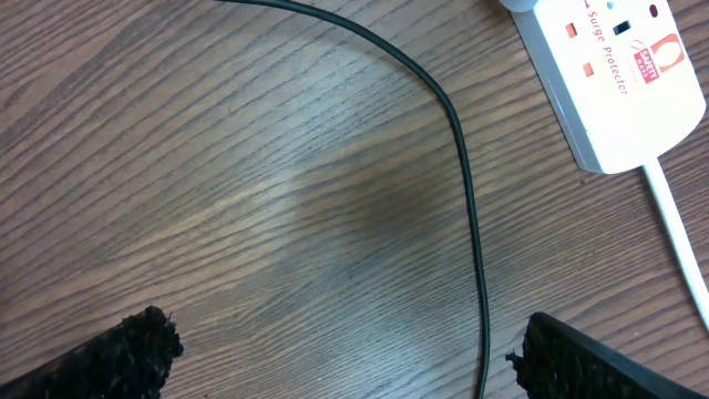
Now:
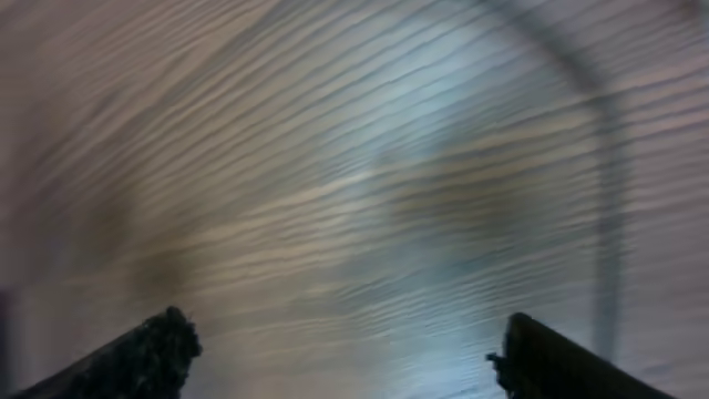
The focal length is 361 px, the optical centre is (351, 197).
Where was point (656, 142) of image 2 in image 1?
[493, 131]
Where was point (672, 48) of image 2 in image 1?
[490, 50]
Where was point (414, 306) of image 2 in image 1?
[316, 316]
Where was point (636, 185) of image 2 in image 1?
[485, 170]
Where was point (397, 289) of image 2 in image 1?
[296, 303]
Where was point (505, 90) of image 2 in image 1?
[362, 98]
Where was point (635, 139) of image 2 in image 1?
[477, 130]
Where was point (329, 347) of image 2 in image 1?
[239, 375]
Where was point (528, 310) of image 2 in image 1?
[419, 299]
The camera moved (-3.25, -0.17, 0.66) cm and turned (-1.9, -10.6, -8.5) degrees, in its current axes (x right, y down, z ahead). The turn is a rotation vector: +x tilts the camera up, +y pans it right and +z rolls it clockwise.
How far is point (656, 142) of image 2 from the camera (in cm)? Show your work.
Same point in image 1: (493, 131)
Lens distortion: small
Corrected for the turn = (493, 131) rotated by (1.9, 10.6, 8.5) degrees = (589, 141)
Shift in x = 589 - 656 = -67 px
Pixels from centre = 589 - 351 = 238 px
Depth = (focal length × move right - pixels from centre × move ahead) / shift = (361 × (-3.25) - 238 × 0.66) / (-67) = (-1173.25 - 157.08) / (-67) = -1330.33 / (-67) = 19.9 cm
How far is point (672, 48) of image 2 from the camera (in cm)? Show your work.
Same point in image 1: (490, 50)
Lens distortion: small
Corrected for the turn = (490, 50) rotated by (1.9, 10.6, 8.5) degrees = (601, 50)
Shift in x = 601 - 672 = -71 px
Pixels from centre = 601 - 351 = 250 px
Depth = (focal length × move right - pixels from centre × move ahead) / shift = (361 × (-3.25) - 250 × 0.66) / (-71) = (-1173.25 - 165) / (-71) = -1338.25 / (-71) = 18.8 cm
